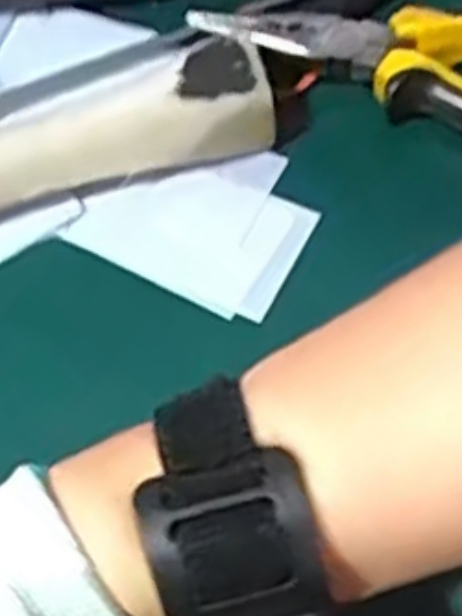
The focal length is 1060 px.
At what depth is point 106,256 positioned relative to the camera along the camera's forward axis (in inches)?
14.37

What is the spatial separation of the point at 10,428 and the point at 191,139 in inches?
4.33

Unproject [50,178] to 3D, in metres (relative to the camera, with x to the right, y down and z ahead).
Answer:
(-0.058, -0.041, 0.361)

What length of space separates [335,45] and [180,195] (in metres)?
0.073

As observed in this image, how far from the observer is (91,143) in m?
0.359

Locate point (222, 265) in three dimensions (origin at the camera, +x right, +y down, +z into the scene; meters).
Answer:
(-0.002, -0.013, 0.354)

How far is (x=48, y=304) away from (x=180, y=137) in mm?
70

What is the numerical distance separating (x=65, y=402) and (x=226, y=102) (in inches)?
4.30

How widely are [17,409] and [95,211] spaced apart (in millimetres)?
73

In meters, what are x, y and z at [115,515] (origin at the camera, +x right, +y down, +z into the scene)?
(-0.024, 0.043, 0.221)

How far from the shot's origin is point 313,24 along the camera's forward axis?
37.6cm

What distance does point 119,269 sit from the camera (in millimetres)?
362

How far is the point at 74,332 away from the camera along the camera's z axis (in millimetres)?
358

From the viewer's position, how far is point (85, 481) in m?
0.228

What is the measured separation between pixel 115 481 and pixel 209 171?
16.9 centimetres

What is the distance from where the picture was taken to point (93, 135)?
35.9 centimetres

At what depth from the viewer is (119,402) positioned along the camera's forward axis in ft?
1.141

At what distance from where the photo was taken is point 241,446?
223 mm
